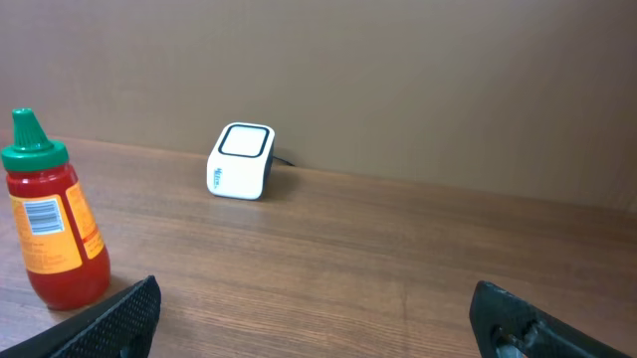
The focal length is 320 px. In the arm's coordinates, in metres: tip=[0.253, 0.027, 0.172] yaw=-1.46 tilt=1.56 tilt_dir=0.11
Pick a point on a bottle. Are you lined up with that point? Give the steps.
Bottle: at (65, 254)
Where the gripper would land, going straight down: below the image
Error right in the image: about -0.200 m
Error up in the image: about 0.144 m
Image right, in the arm's axes = (cos(yaw), sin(yaw)) = (cos(-1.46), sin(-1.46)) = (0.111, -0.994)
Image up, in the arm's axes = (-sin(yaw), cos(yaw)) = (0.994, 0.111)
Move = error right * image right + error up * image up = -0.200 * (0.111, -0.994) + 0.144 * (0.994, 0.111) = (0.121, 0.215) m
Goal = tip + move = (0.253, 0.027) + (0.121, 0.215) = (0.374, 0.242) m
Length of the move = sqrt(0.121^2 + 0.215^2) = 0.247 m
Lined up (within 0.02 m)? 0.247 >= 0.02, so no
